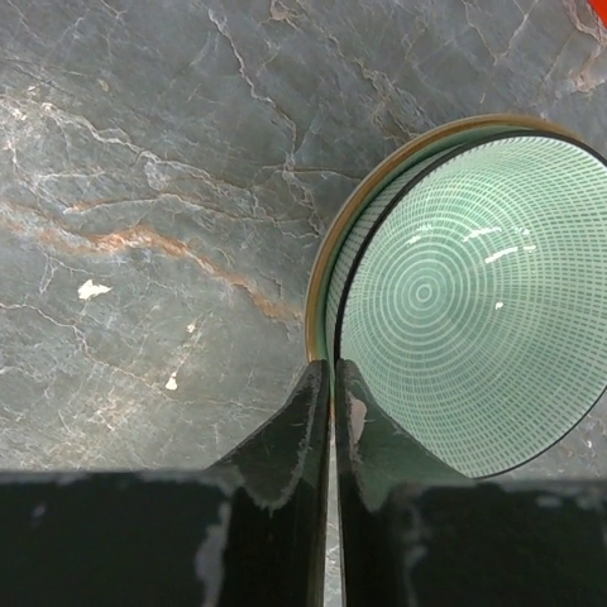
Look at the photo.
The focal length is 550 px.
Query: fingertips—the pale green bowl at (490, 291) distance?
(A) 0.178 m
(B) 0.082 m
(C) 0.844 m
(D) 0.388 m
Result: (B)
